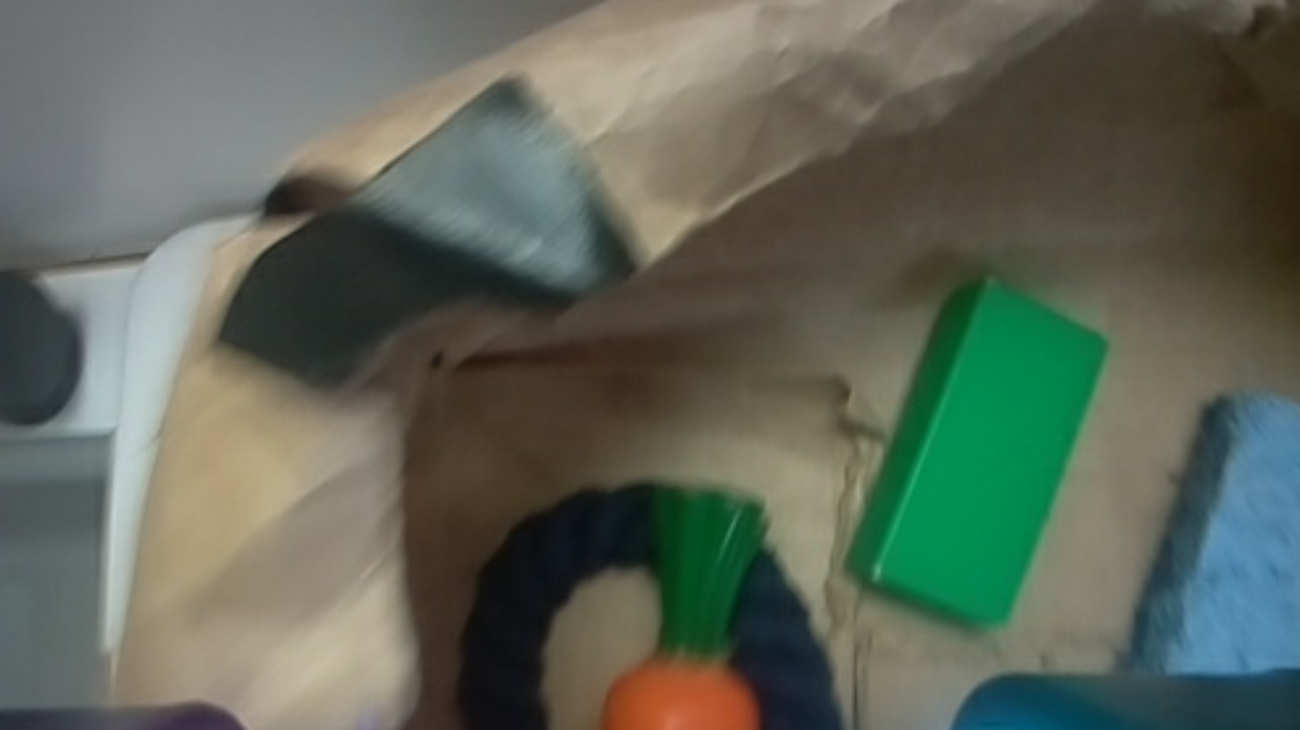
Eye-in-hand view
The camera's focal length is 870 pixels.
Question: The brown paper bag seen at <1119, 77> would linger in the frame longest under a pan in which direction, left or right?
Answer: right

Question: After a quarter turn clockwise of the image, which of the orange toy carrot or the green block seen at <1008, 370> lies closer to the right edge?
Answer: the green block

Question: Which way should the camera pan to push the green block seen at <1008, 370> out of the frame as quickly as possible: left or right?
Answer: left

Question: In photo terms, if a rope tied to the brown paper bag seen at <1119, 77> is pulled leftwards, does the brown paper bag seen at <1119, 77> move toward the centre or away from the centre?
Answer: toward the centre

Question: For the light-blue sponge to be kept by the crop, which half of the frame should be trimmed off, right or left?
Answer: left

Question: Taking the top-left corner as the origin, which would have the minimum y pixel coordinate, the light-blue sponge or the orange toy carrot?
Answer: the light-blue sponge

